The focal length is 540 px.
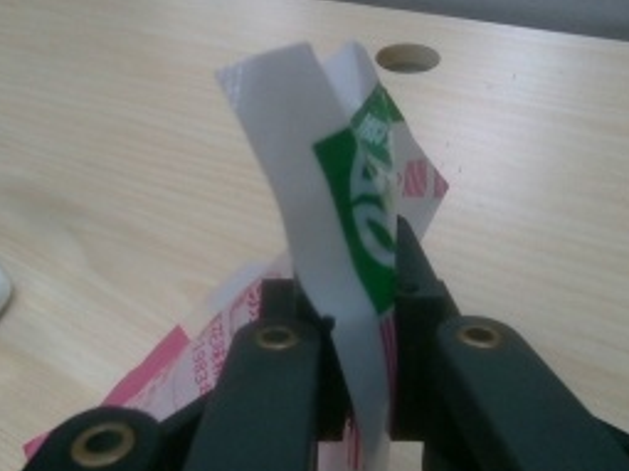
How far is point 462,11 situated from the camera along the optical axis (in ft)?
6.390

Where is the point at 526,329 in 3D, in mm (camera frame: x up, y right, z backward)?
(-41, 92, -239)

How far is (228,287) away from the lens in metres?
0.259

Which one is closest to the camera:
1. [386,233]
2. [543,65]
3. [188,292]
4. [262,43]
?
[386,233]

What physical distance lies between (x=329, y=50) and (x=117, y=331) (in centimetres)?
28.2

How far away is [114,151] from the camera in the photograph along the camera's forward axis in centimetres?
35.2

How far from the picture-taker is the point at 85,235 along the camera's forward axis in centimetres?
29.7

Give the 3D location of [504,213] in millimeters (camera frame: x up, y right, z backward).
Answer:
(12, 101, -288)

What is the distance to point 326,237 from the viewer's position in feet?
0.241

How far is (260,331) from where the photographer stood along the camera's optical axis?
73 millimetres

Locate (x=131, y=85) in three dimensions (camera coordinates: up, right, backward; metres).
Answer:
(0.119, -0.144, -0.412)

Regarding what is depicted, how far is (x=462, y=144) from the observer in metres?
0.332

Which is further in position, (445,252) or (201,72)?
(201,72)

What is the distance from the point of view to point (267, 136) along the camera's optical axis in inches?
2.65

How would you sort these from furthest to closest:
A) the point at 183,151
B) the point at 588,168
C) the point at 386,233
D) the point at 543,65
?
the point at 543,65, the point at 183,151, the point at 588,168, the point at 386,233

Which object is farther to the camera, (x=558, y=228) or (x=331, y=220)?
(x=558, y=228)

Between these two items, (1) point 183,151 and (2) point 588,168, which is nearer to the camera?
(2) point 588,168

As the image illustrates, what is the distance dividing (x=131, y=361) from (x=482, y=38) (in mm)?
354

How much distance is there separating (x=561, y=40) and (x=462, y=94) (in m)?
0.111

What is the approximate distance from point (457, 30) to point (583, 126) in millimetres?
150

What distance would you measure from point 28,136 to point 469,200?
304 mm

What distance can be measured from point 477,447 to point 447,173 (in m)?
0.268

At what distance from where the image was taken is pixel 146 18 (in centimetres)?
50.1
